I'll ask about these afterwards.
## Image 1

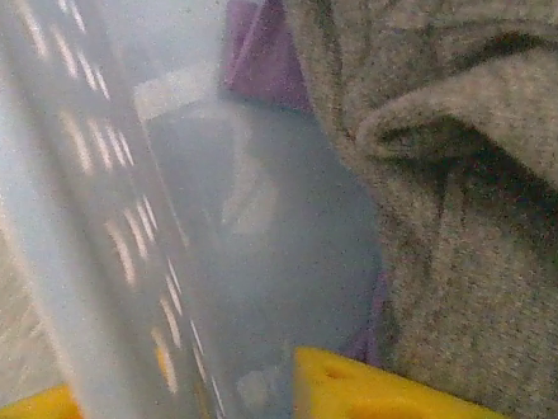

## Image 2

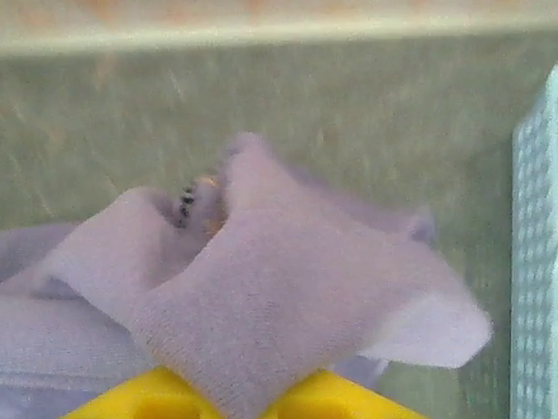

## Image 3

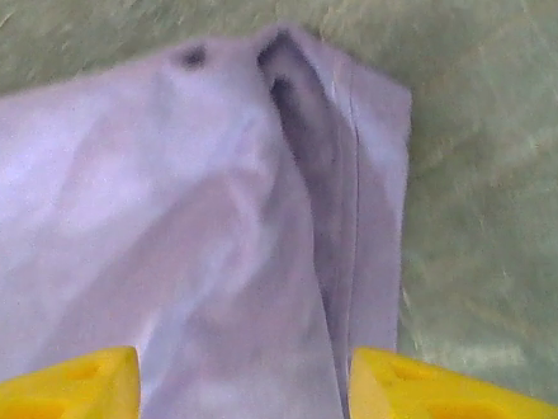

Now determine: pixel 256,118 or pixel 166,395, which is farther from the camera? pixel 166,395
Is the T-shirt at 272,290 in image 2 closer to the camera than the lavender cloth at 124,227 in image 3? yes
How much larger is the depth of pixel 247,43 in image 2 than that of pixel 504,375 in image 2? ~6.8 cm
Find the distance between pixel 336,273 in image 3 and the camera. ~16.1 cm
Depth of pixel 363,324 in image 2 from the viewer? ~8.6 cm
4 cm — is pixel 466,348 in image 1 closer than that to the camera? no
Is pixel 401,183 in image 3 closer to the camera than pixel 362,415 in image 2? no
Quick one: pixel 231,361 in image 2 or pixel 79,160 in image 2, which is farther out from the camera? pixel 79,160 in image 2
